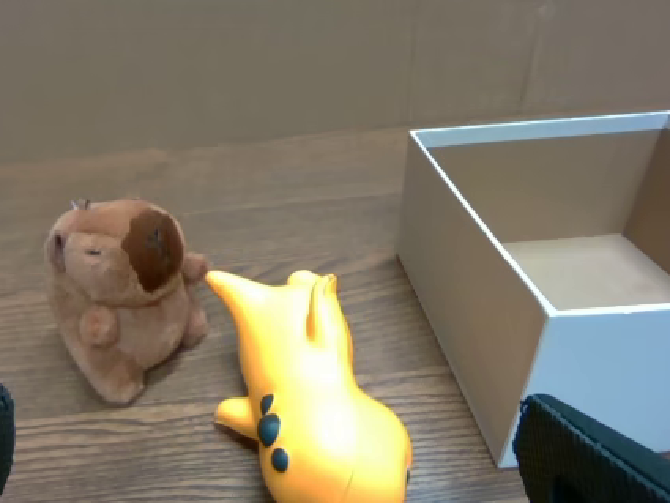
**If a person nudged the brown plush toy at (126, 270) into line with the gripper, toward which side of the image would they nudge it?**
right

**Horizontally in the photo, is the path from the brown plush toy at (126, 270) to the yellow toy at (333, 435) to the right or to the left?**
right

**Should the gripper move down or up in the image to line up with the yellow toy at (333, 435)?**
down

